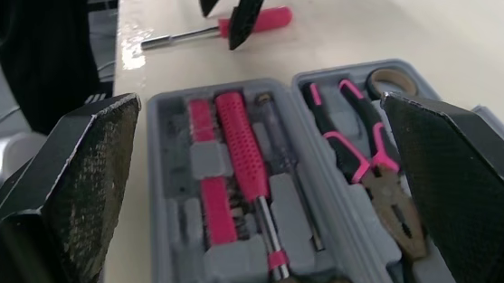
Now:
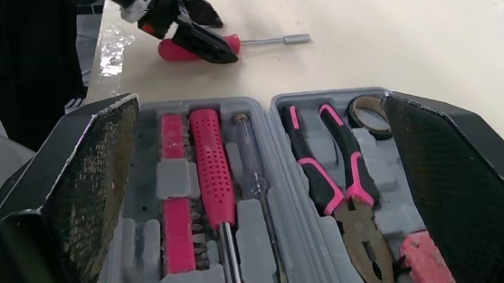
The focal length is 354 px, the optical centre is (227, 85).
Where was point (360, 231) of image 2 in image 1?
[388, 196]
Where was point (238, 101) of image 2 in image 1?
[260, 83]
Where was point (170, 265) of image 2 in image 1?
[213, 238]
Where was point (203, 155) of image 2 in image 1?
[232, 136]
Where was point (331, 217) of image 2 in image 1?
[359, 184]
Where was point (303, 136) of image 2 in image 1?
[326, 112]
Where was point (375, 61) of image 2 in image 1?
[389, 35]
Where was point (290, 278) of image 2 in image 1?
[325, 242]
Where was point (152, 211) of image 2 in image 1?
[190, 190]
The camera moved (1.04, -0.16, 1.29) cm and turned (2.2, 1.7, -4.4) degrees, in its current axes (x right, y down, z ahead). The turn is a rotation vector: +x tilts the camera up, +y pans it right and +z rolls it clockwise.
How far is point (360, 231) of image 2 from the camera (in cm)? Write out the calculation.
Same point in image 1: (388, 196)
Lens distortion: small
Without the rotation = (388, 196) rotated by (-2.2, -1.7, 4.4) degrees = (368, 221)
Shift in y = 221 - 231 = -10 px
Pixels from centre = 221 - 85 = 136 px
Depth = (focal length * move down - pixels from centre * move ahead) / shift = (354 * (-0.16) - 136 * 1.29) / (-10) = (-56.64 - 175.44) / (-10) = -232.08 / (-10) = 23.2 cm
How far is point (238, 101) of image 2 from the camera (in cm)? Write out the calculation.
Same point in image 1: (260, 83)
Lens distortion: small
Without the rotation = (260, 83) rotated by (-2.2, -1.7, 4.4) degrees = (249, 99)
Shift in x = 249 - 238 = 11 px
Pixels from centre = 249 - 227 = 22 px
Depth = (focal length * move right - pixels from centre * move ahead) / shift = (354 * 1.04 - 22 * 1.29) / 11 = (368.16 - 28.38) / 11 = 339.78 / 11 = 30.9 cm
